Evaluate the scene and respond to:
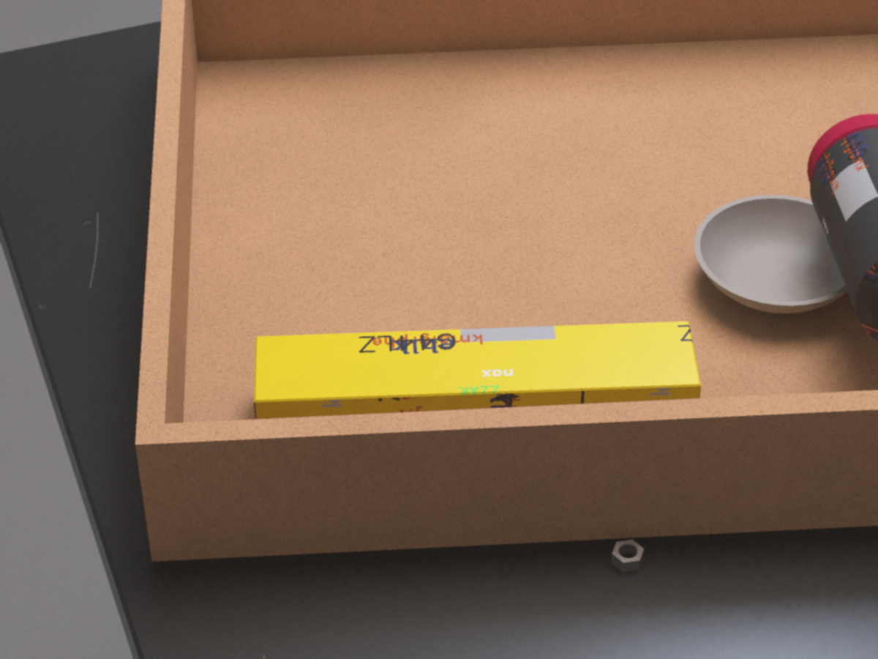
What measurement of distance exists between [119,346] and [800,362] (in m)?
0.341

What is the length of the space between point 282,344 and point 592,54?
1.104 feet

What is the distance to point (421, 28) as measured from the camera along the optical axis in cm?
128.4

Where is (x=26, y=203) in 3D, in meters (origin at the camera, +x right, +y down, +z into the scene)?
(-0.224, -0.069, 1.199)

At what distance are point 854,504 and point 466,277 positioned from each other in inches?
9.74

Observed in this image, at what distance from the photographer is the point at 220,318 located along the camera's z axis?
1.123m

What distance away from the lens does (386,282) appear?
1.143 meters

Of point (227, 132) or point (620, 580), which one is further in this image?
point (227, 132)

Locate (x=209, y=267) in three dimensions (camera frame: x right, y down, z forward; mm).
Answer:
(-120, -32, 1153)

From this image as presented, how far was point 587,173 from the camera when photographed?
121.0 centimetres

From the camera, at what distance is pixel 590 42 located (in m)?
1.298

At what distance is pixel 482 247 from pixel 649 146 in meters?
0.128

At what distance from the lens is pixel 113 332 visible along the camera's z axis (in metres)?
1.121

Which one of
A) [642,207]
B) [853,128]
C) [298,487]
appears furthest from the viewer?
[642,207]

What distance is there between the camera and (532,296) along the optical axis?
1.134 meters

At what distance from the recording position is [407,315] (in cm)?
112.4

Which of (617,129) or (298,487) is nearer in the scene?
(298,487)
